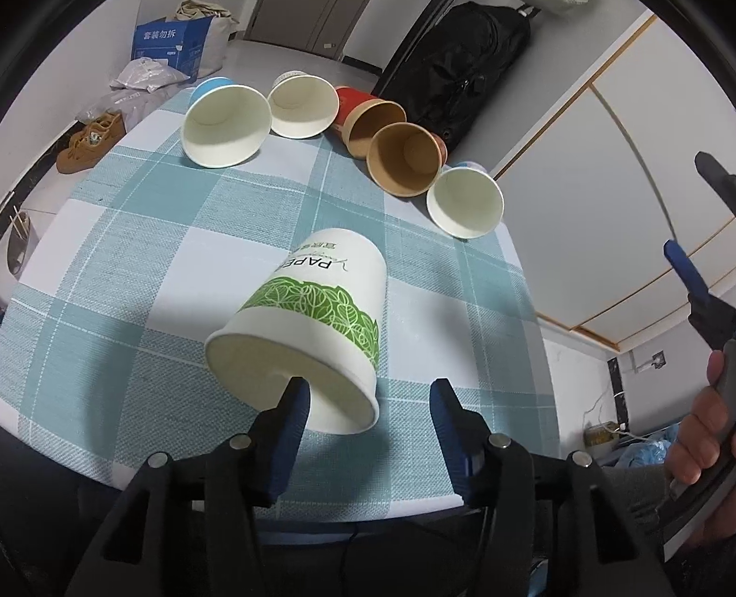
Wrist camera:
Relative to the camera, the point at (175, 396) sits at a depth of 89 millimetres.
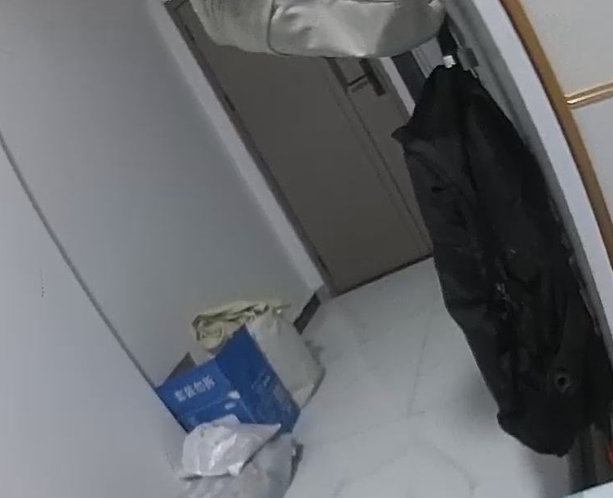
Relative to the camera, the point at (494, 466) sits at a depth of 776 millimetres.
